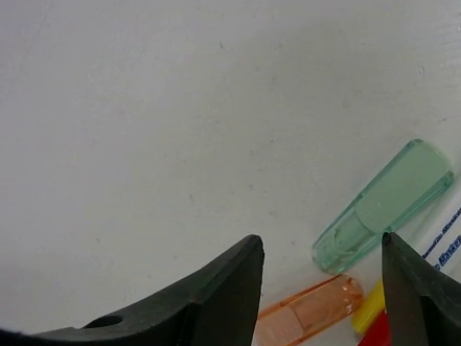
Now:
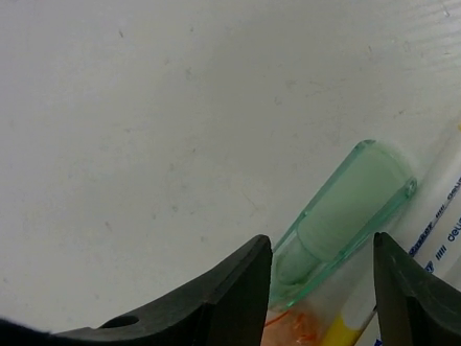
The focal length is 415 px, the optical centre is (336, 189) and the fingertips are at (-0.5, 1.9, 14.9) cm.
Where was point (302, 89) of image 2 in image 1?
[366, 97]
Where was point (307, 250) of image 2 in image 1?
[362, 223]
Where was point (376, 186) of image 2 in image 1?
[422, 175]
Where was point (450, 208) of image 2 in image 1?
out of view
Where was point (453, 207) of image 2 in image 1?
out of view
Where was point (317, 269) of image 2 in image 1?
[368, 239]
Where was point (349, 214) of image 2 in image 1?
[398, 196]
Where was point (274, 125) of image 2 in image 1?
[341, 124]
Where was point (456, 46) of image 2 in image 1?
out of view
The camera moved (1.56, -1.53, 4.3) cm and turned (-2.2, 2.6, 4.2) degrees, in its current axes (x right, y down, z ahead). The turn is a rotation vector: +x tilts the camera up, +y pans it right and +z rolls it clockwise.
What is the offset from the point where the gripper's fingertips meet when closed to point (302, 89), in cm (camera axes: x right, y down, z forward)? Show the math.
In image 1: (366, 97)
Lens distortion: small
Without the rotation = (366, 97) rotated by (2.2, -2.6, -4.2) degrees = (340, 79)
Shift in x = 340 − 302 = 38 px
Pixels from centre = 340 − 336 = 4 px
Depth = (focal length × move right − pixels from centre × move ahead) / shift = (415 × 1.56 − 4 × 4.3) / 38 = (647.4 − 17.2) / 38 = 630.2 / 38 = 16.6 cm
Right of the camera = (x − centre x) × depth / focal length = (302 − 336) × 16.6 / 415 = -1.4 cm
Down from the camera = (y − centre y) × depth / focal length = (89 − 189) × 16.6 / 415 = -4.0 cm
From the fingertips = (right, down, depth) − fingertips = (-1.4, -4.0, 16.6) − (-0.5, 1.9, 14.9) = (-0.9, -5.9, 1.7) cm
Between the fingers? no
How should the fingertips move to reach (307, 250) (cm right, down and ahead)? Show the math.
In image 1: (362, 223)
Lens distortion: small
Without the rotation = (362, 223) rotated by (2.2, -2.6, -4.2) degrees = (345, 206)
Shift in y = 206 − 250 = -44 px
Pixels from centre = 206 − 189 = 17 px
Depth = (focal length × move down − pixels from centre × move ahead) / shift = (415 × (-1.53) − 17 × 4.3) / (-44) = (-634.95 − 73.1) / (-44) = -708.05 / (-44) = 16.1 cm
Right of the camera = (x − centre x) × depth / focal length = (307 − 336) × 16.1 / 415 = -1.1 cm
Down from the camera = (y − centre y) × depth / focal length = (250 − 189) × 16.1 / 415 = 2.4 cm
From the fingertips = (right, down, depth) − fingertips = (-1.1, 2.4, 16.1) − (-0.5, 1.9, 14.9) = (-0.6, 0.5, 1.2) cm
Between the fingers? maybe
